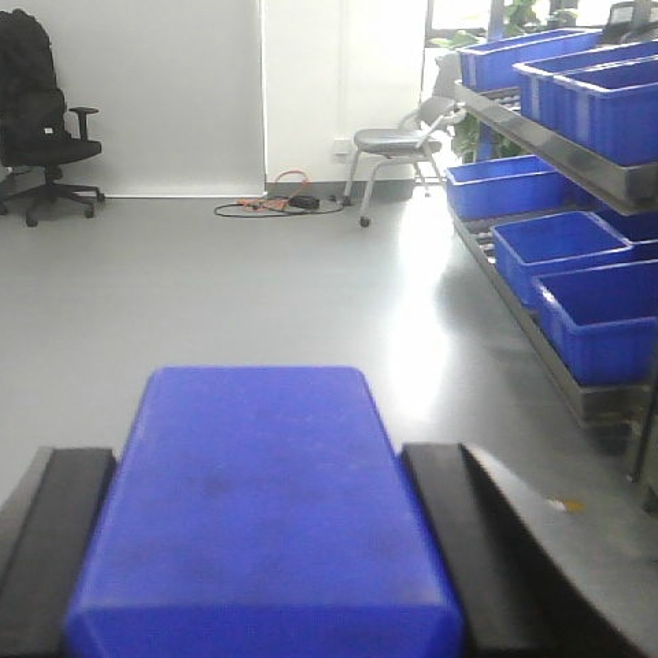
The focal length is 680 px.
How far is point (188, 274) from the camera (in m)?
2.964
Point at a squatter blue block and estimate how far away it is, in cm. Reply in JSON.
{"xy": [262, 531], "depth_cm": 8.4}
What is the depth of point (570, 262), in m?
1.919
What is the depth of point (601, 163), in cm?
150.7
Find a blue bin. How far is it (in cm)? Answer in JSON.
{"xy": [616, 309], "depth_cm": 184.1}
